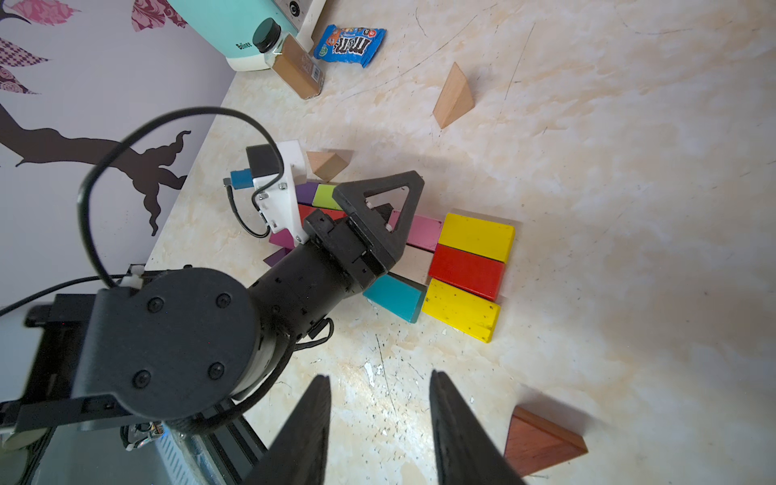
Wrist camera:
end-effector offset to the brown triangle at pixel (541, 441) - Right by 11 centimeters, then down by 10 centimeters, then forward by 4 centimeters
